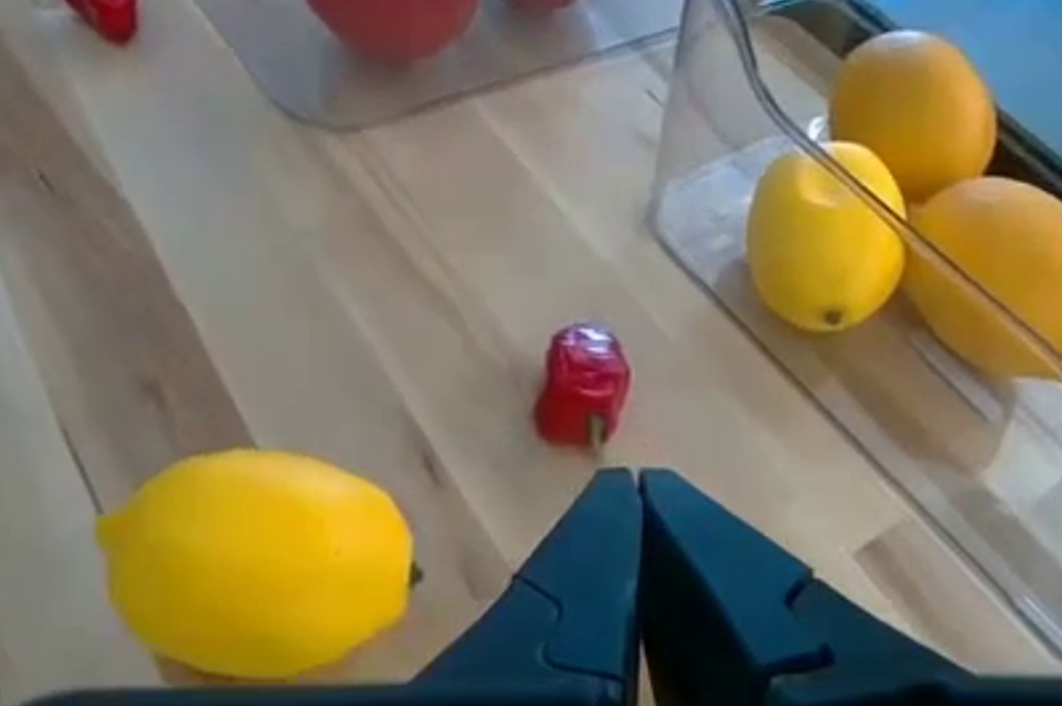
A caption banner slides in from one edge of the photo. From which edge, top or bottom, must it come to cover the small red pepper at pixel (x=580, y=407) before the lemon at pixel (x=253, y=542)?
top
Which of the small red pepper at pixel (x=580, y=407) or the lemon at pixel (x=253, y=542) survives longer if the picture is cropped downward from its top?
the lemon
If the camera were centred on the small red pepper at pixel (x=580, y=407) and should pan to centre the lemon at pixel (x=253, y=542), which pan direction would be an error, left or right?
right
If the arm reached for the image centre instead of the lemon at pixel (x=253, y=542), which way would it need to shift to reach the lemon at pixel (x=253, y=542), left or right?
left
